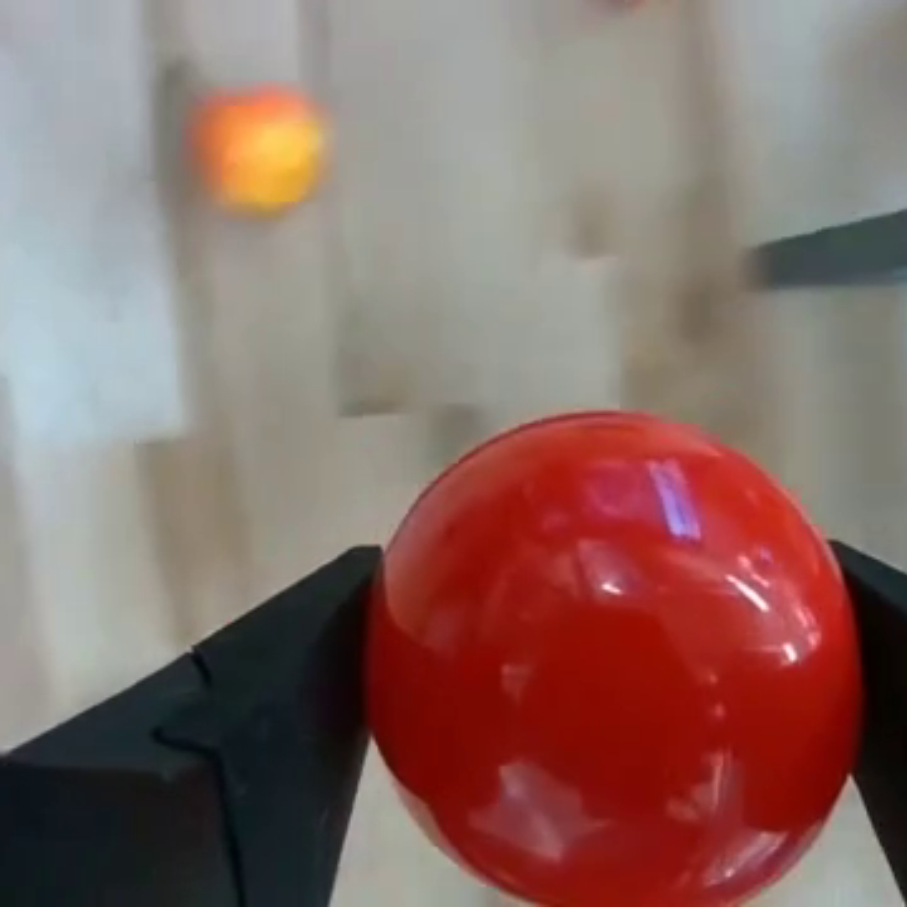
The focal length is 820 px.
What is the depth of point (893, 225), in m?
0.22
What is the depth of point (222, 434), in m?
0.23
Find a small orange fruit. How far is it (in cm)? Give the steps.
Position in the image: (255, 129)
Opposite edges: (197, 149), (323, 149)
Size in the image = 323 - 197 = 126 px
Actual size ≈ 3.2 cm
Depth = focal length · actual size / size in the image = 820 · 3.2 / 126 = 20.8 cm
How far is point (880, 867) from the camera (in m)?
0.32
